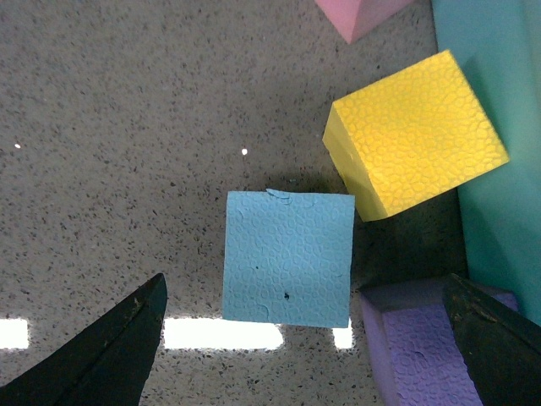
<question>Pick the nearer of pixel (3, 92) and pixel (382, 137). Answer in a sentence.</question>
<answer>Pixel (382, 137) is nearer.</answer>
<question>Guess how far pixel (481, 372) is from the lens. Tell me briefly.</question>
<answer>Roughly 3.3 in.</answer>
<question>Work out whether pixel (116, 102) or pixel (459, 33) is the more distant one. Tell me briefly.</question>
<answer>pixel (116, 102)</answer>
